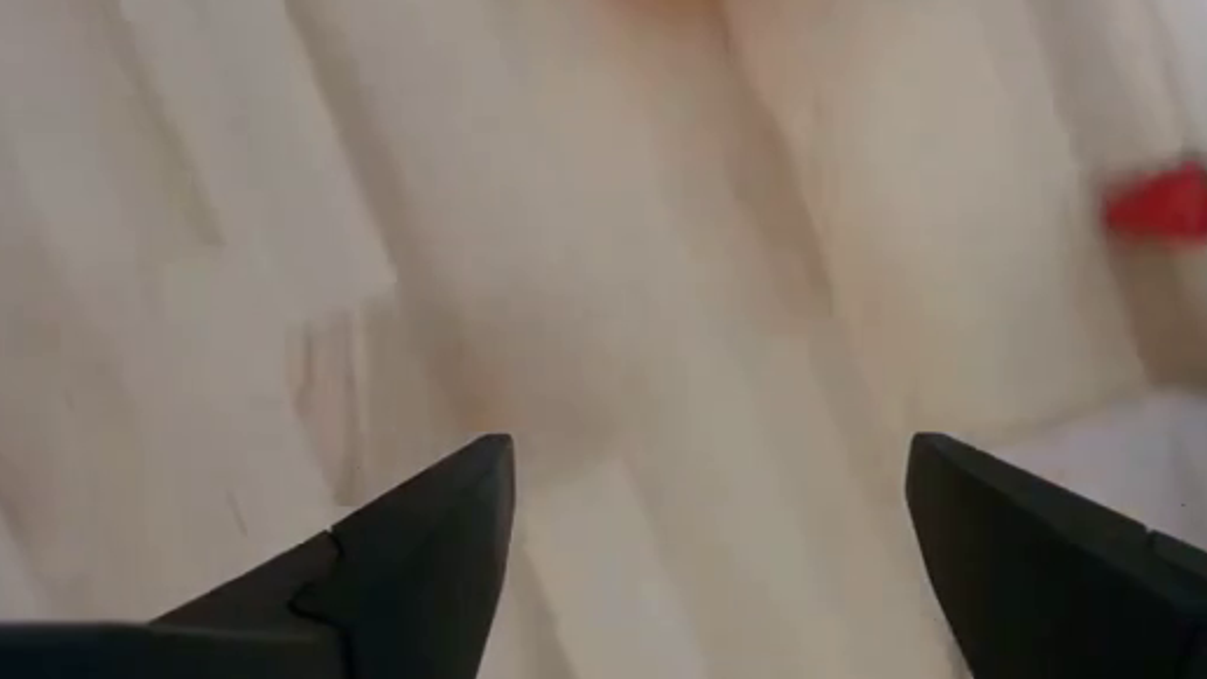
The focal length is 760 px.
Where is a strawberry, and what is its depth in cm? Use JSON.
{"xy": [1168, 201], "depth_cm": 27.3}
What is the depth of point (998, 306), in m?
0.286
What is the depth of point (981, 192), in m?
0.284
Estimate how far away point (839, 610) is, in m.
0.278
